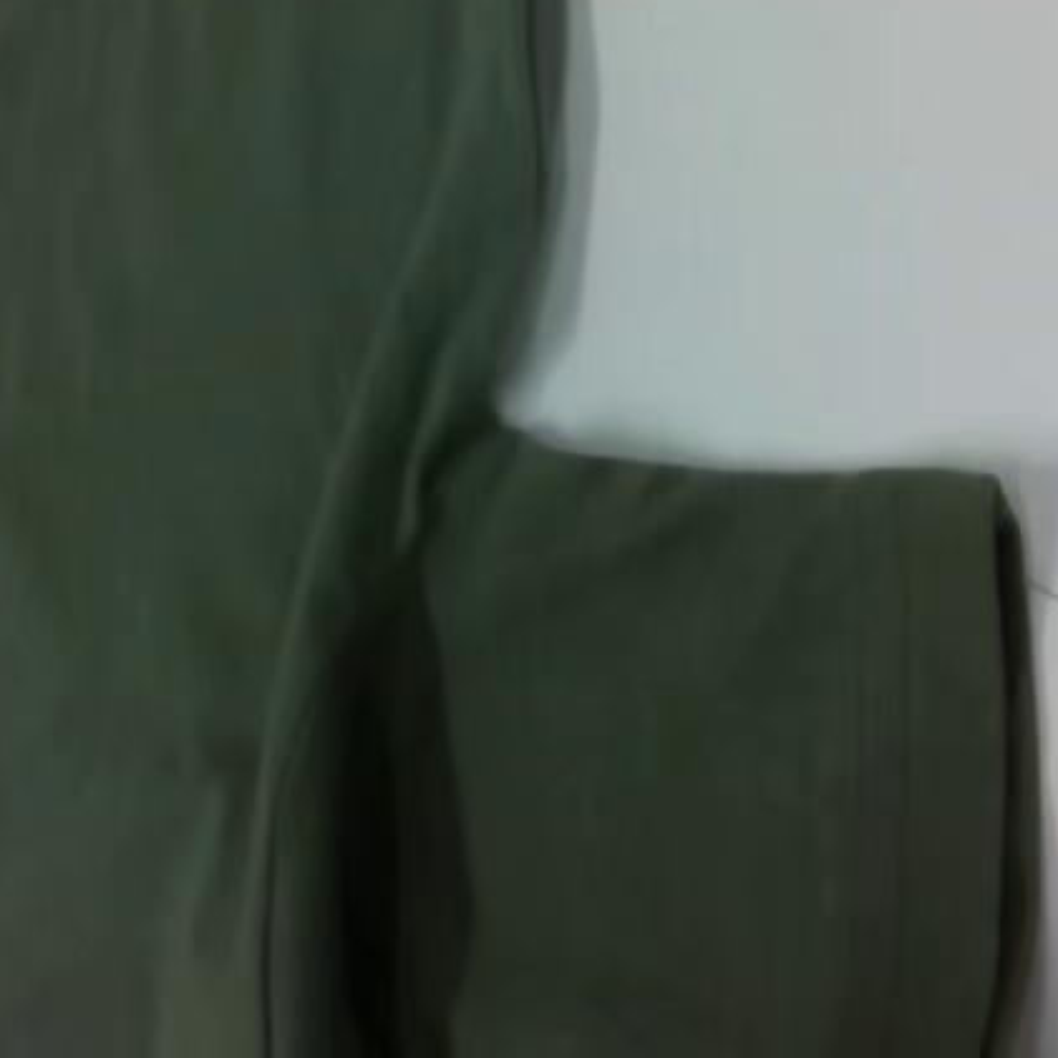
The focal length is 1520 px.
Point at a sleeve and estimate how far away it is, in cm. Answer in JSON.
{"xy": [714, 716], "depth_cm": 23.7}
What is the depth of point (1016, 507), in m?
0.222
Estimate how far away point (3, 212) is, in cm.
38.6
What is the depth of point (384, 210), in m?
0.309
